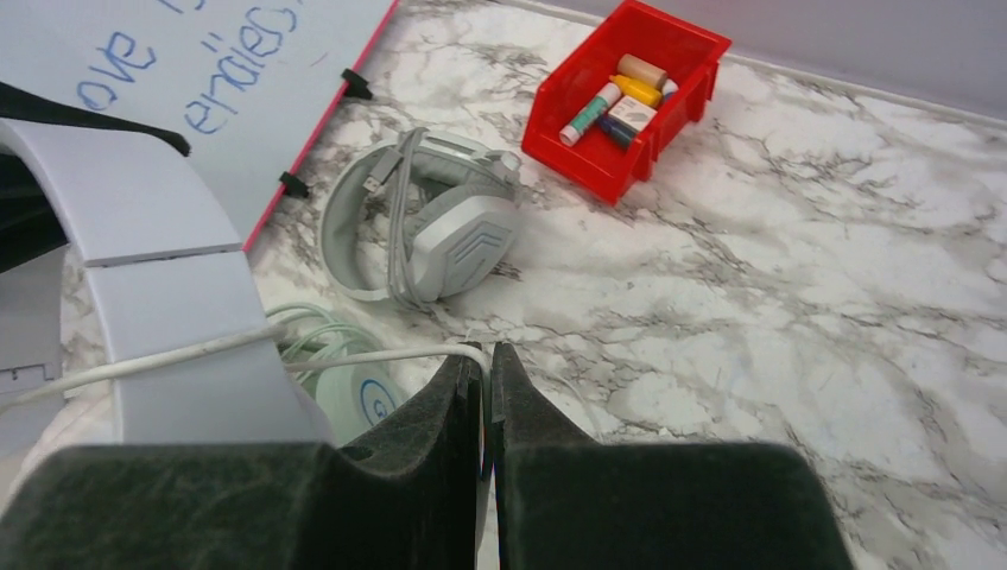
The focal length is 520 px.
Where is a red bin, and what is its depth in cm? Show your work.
Location: (672, 44)
Edge pixels: (566, 59), (681, 129)
Size in the image = sqrt((681 - 566)^2 + (129 - 59)^2) = 135 px
Real size: about 13.1 cm
Depth = focal length * real size / size in the image = 520 * 13.1 / 135 = 50.5 cm
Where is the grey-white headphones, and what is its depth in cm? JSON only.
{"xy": [449, 244], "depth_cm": 43.1}
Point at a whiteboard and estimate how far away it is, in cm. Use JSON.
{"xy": [219, 70], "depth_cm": 55.0}
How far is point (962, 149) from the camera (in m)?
0.47
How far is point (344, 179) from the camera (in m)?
0.53
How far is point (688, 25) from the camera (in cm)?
48.9
